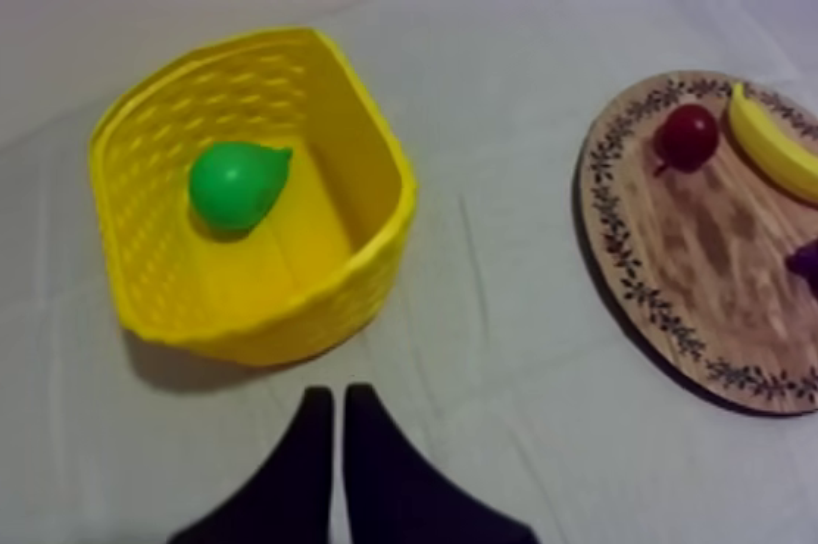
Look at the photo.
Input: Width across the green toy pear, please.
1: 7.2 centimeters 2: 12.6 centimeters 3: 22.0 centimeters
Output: 1
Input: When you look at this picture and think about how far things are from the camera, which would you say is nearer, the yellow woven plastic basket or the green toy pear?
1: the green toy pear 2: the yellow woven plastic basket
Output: 2
